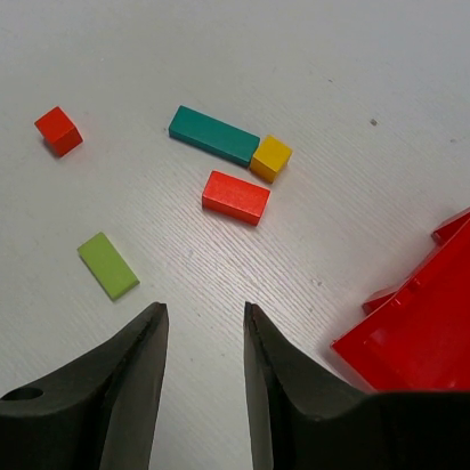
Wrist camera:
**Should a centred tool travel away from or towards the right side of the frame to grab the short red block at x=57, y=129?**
Away from.

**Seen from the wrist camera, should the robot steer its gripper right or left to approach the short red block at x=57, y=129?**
Left.

